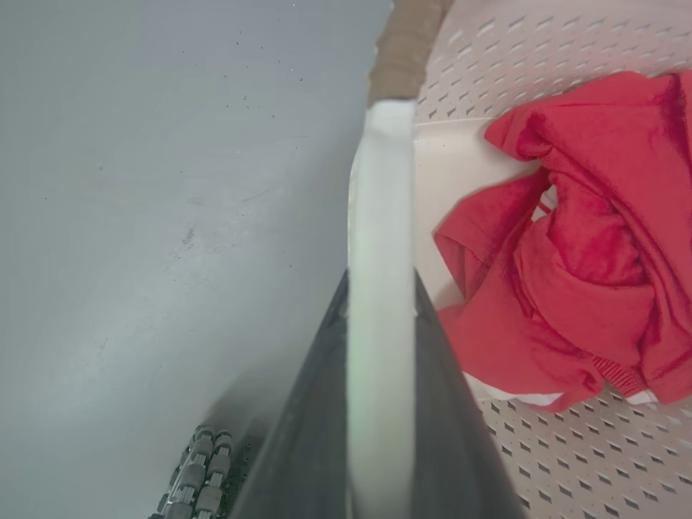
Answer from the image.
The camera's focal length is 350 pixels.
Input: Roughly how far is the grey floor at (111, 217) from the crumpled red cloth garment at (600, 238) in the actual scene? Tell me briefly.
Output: Around 32.6 centimetres.
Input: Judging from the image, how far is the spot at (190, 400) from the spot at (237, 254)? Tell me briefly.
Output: Approximately 11.9 centimetres.
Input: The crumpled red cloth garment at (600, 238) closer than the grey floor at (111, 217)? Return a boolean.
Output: true
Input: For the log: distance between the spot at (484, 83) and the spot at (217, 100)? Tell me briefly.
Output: Estimated: 18.8 centimetres.
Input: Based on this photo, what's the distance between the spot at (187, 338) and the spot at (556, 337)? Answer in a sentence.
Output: I'd say 25.8 centimetres.
